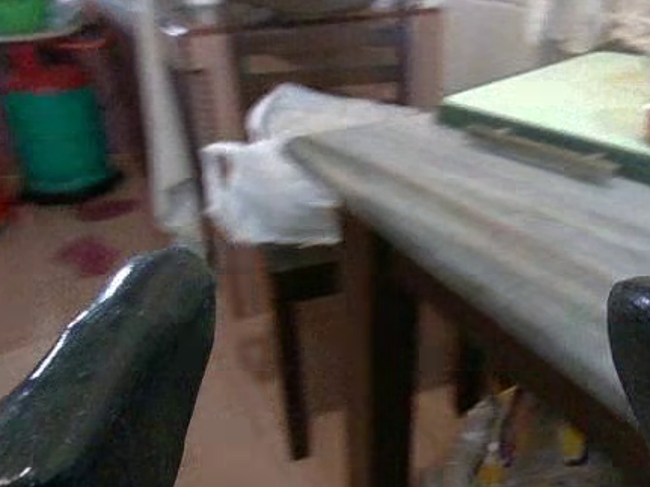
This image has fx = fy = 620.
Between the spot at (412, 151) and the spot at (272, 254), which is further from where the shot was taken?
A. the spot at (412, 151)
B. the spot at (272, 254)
B
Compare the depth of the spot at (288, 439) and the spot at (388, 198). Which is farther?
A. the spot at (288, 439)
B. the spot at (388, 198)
A
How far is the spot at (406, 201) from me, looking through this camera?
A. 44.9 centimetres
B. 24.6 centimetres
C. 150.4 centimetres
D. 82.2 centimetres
A
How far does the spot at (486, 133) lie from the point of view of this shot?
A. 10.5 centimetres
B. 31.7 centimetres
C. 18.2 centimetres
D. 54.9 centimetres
D
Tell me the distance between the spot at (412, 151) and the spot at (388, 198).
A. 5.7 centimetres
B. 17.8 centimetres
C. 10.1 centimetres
C
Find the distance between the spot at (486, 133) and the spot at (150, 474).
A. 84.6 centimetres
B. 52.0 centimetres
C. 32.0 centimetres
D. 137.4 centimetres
B
